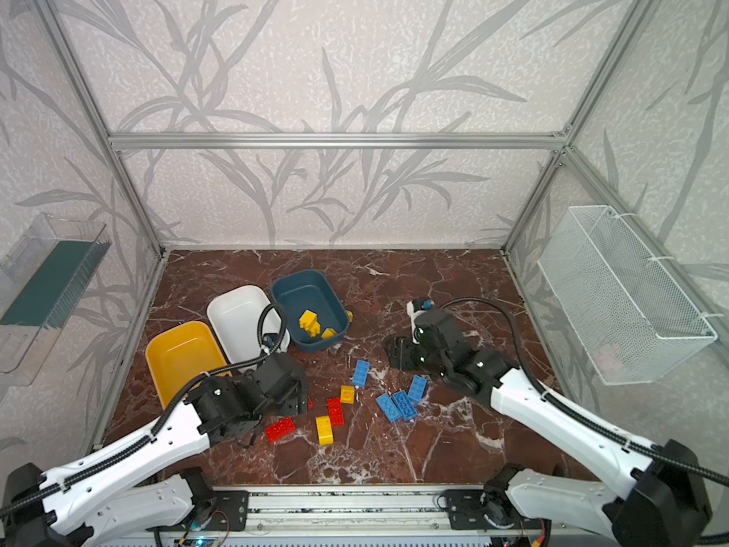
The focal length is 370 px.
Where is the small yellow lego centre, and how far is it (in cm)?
(347, 396), 89.4 cm
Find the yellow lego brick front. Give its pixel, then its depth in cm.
(324, 426), 84.3 cm
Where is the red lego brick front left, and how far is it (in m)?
(284, 427), 0.843 m
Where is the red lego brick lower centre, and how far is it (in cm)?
(336, 411), 86.3 cm
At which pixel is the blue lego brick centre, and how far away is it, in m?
(361, 373), 0.935 m
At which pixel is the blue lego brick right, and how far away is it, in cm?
(416, 391), 90.3 cm
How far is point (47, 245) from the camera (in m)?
0.777
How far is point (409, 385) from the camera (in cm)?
91.5
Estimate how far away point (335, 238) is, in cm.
124.9
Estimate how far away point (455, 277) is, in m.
1.156
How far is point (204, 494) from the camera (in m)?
0.651
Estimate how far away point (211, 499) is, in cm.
65.8
